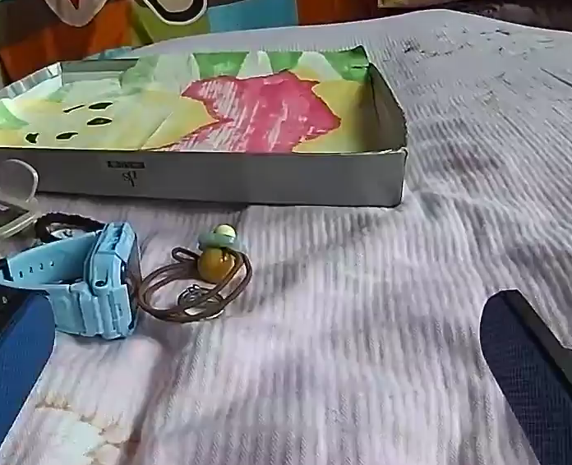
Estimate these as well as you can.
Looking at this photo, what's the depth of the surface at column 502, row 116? 13.7 in
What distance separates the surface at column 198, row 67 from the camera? 19.2 in
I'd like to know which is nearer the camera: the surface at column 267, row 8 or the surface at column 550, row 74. the surface at column 550, row 74
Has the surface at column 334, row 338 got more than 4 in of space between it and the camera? yes
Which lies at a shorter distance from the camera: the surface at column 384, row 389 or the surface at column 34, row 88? the surface at column 384, row 389
